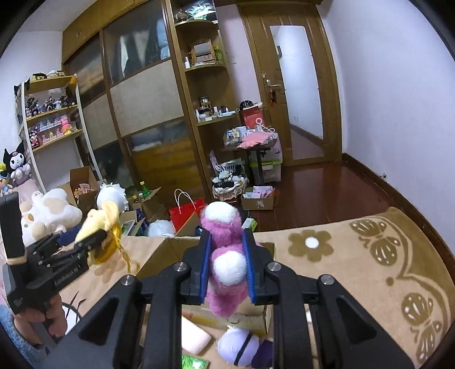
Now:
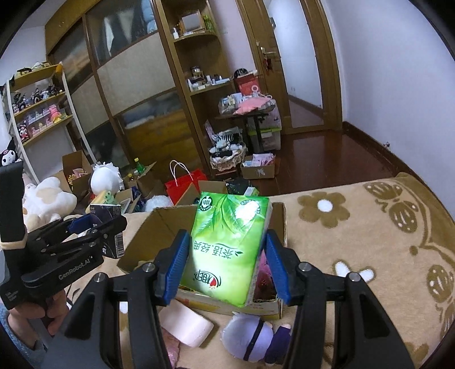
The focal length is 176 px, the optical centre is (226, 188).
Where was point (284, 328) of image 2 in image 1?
[268, 341]
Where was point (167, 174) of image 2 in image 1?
[170, 198]
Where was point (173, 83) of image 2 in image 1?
[181, 111]
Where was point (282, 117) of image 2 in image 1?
[284, 149]
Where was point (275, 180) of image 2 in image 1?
[274, 212]
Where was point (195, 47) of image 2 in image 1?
[204, 77]
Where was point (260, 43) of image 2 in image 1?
[266, 75]
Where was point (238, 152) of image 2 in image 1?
[240, 183]
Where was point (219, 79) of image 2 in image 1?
[225, 110]
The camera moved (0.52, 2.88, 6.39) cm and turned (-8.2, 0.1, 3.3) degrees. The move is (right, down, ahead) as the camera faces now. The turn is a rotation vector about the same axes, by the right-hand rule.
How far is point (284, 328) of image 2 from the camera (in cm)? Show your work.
Match in image 1: (268, 341)
Lens distortion: too large to triangulate
Estimated depth ≈ 16.5 cm
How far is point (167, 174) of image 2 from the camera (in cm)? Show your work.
Match in image 1: (170, 198)
Lens distortion: small
Without the rotation = (170, 198) rotated by (8.2, -0.1, -3.3) degrees = (170, 176)
Disparity in x = 170 - 167 = 3 px, too small to triangulate
Estimated depth ≈ 156.9 cm
